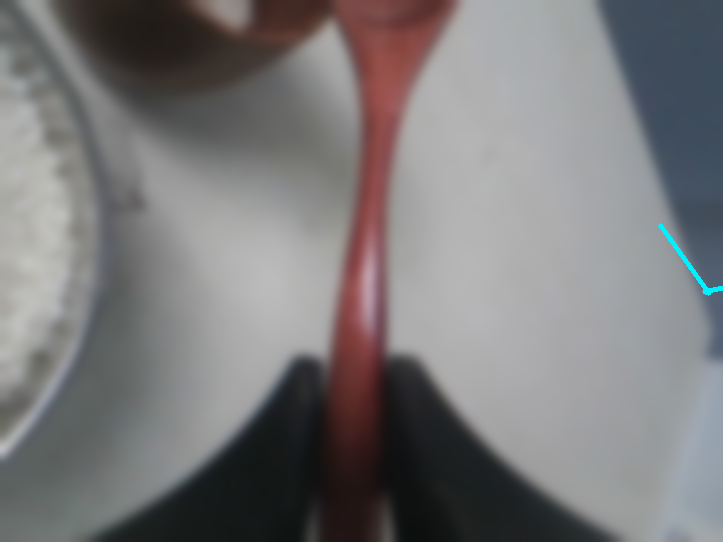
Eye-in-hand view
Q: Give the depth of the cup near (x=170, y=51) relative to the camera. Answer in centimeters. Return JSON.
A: {"value_cm": 15.0}
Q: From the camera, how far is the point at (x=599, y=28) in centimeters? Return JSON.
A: {"value_cm": 43.0}
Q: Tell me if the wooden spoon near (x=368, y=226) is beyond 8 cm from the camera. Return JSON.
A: {"value": true}
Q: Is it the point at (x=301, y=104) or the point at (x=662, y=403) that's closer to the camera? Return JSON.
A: {"value": "point at (x=301, y=104)"}
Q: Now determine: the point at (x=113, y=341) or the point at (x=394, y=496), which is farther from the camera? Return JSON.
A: {"value": "point at (x=113, y=341)"}
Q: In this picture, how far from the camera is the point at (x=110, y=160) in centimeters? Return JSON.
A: {"value_cm": 19.4}
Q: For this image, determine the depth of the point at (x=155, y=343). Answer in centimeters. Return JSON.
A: {"value_cm": 21.0}
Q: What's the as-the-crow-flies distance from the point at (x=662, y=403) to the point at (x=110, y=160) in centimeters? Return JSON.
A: {"value_cm": 55.8}
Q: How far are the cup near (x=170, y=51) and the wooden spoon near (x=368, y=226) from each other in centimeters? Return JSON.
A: {"value_cm": 8.0}
